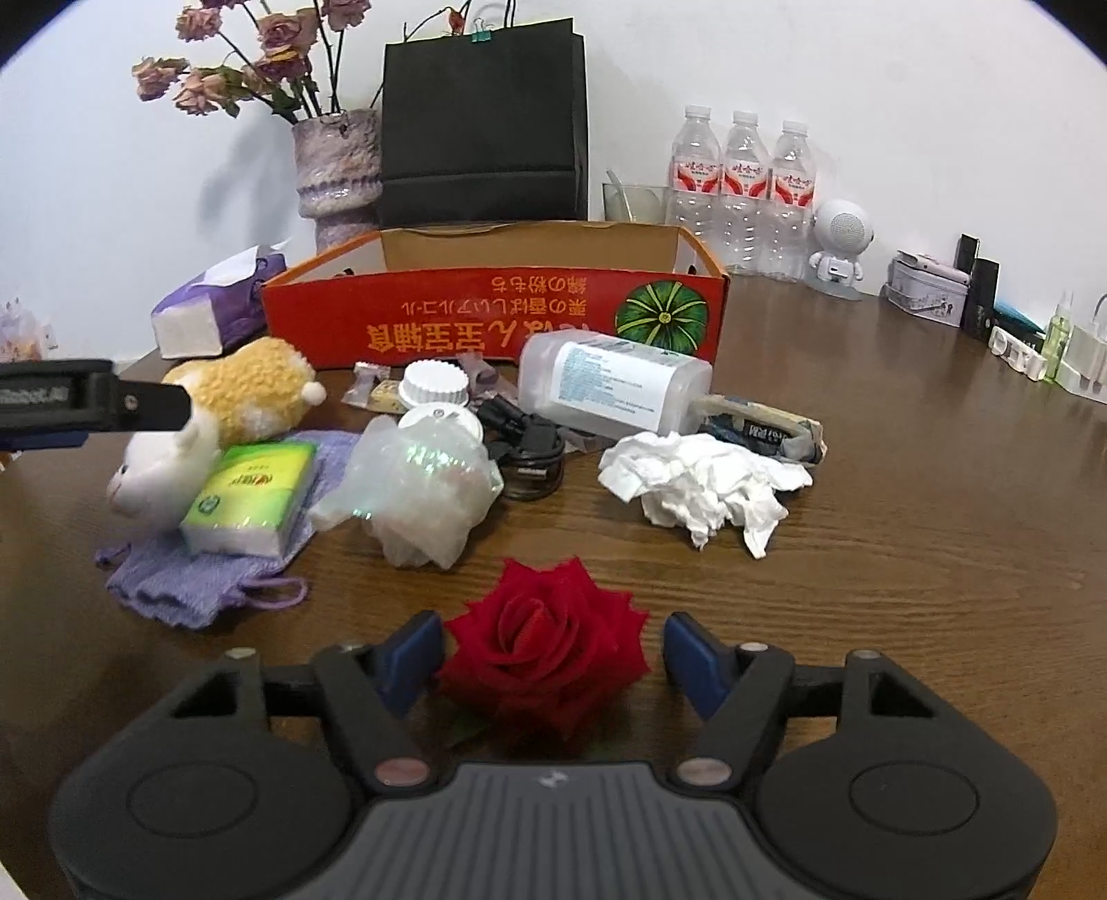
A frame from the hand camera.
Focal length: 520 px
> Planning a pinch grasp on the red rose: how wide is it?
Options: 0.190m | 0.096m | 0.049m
0.049m
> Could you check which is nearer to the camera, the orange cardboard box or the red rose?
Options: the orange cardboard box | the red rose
the red rose
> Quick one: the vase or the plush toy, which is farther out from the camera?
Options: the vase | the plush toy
the vase
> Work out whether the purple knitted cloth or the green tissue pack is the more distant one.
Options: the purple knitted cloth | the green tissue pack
the green tissue pack
